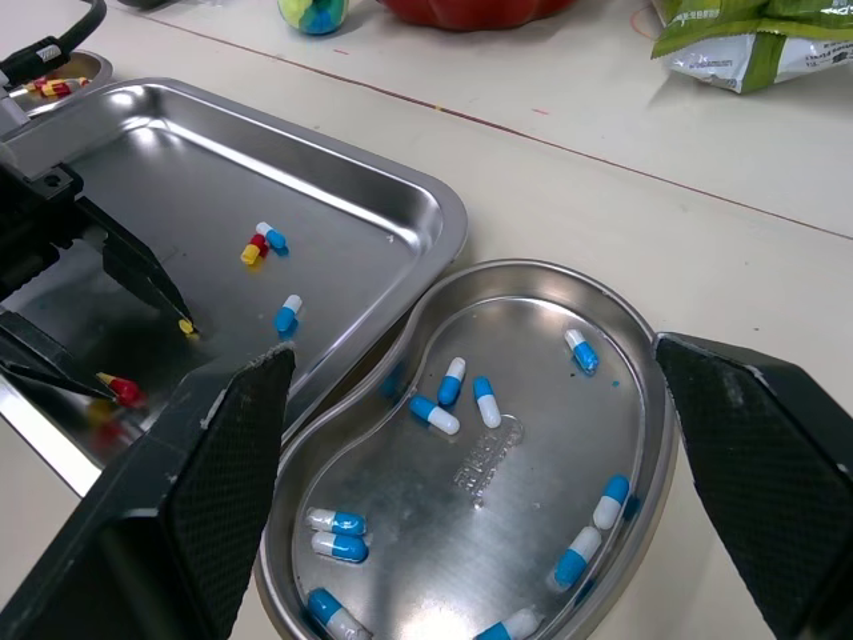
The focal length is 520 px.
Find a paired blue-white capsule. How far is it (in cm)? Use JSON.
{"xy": [448, 392], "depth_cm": 21.2}
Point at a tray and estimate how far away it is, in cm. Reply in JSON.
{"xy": [475, 512], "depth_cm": 18.6}
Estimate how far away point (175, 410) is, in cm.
6.9
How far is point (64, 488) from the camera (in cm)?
19.6
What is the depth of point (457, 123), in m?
0.346
